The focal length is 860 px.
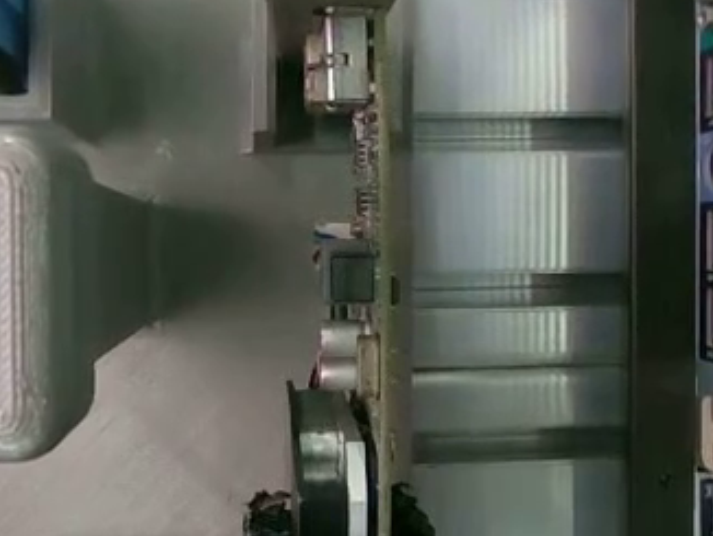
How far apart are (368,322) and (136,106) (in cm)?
9.1

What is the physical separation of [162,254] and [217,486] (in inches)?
2.31

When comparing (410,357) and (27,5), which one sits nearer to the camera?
(27,5)

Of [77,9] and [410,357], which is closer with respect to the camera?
[77,9]

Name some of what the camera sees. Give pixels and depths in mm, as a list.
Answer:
- gpu (351,375): 152 mm

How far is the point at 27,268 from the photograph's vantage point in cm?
6.8

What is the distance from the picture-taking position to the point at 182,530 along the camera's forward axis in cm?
21.0

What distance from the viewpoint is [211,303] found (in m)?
0.208

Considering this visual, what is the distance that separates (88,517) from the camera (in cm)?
20.7

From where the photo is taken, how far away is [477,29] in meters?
0.219

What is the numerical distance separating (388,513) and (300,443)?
0.70 inches

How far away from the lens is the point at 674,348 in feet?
0.685

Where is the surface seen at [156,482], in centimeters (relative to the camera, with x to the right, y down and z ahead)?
(-4.9, 5.3, 20.9)

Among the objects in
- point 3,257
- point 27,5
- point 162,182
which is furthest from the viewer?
point 162,182

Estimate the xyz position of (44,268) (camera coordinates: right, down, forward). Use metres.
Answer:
(-0.026, 0.000, 0.069)

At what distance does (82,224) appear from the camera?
0.256 feet

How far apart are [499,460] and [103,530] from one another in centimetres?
10.1

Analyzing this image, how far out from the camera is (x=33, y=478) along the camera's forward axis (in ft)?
0.672
